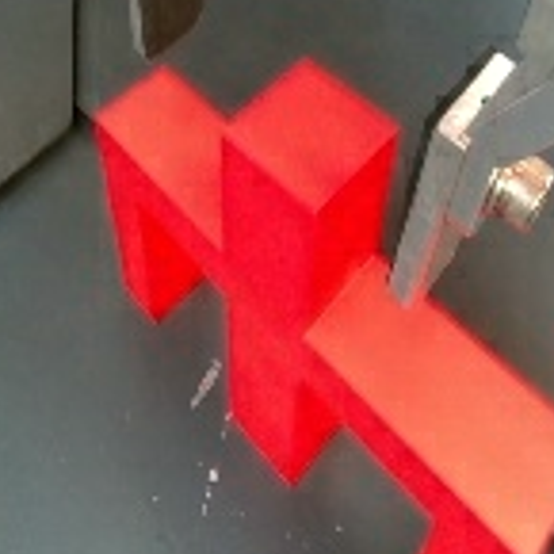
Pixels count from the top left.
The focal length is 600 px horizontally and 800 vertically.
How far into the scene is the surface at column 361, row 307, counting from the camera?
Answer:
158 millimetres
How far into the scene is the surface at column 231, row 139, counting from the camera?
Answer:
140 millimetres
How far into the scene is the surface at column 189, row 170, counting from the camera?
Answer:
182 millimetres
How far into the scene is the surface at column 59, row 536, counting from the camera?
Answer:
194 millimetres
